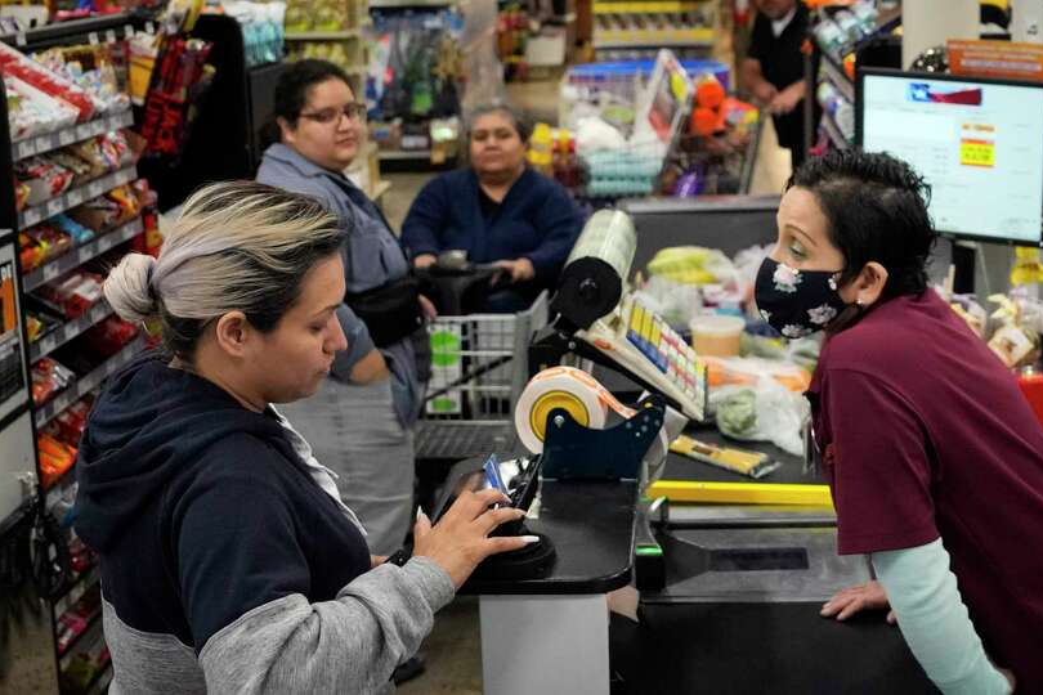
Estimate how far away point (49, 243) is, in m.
4.242
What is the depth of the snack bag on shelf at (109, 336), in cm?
466.0
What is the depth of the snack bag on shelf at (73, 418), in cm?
434.4
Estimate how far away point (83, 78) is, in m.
4.855
